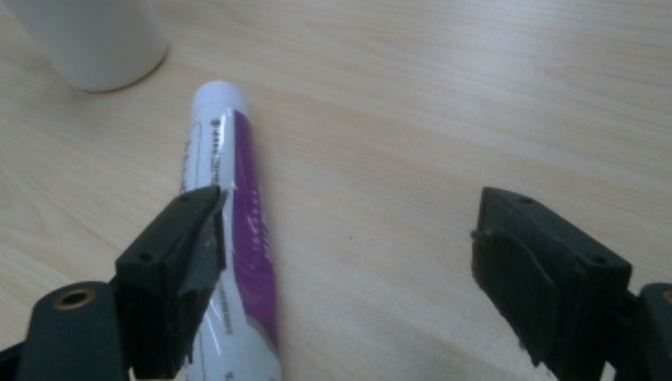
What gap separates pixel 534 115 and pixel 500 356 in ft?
0.38

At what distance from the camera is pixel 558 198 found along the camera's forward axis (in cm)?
16.8

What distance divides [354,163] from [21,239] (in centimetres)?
15.9

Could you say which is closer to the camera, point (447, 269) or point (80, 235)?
point (447, 269)

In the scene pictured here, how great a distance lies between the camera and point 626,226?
0.517ft

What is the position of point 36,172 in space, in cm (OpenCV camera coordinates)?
(-16.0, -0.9, 20.4)

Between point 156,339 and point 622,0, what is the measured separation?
0.988 feet

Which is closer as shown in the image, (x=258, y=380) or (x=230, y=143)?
(x=258, y=380)

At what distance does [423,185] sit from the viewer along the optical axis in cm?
17.7

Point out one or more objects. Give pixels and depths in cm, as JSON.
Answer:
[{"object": "cup", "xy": [84, 19], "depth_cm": 20.4}, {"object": "tube", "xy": [239, 232], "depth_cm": 14.3}]

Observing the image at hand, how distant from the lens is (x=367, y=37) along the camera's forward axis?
0.25m

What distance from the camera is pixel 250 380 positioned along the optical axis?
110 millimetres

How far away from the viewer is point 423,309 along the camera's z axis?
14.5 centimetres

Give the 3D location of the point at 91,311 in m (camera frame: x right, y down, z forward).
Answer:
(-0.036, 0.018, 0.058)

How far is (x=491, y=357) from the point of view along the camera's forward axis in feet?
0.44

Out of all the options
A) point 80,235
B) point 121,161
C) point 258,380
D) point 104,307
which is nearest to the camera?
point 104,307

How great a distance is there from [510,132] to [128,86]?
0.719 ft

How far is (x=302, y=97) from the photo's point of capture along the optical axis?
0.722 ft
